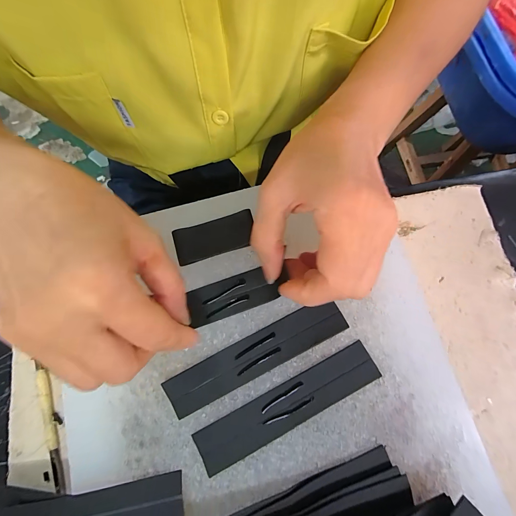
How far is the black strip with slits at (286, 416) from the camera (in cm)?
17.5
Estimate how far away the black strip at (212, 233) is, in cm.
19.7
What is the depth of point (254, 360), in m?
0.18
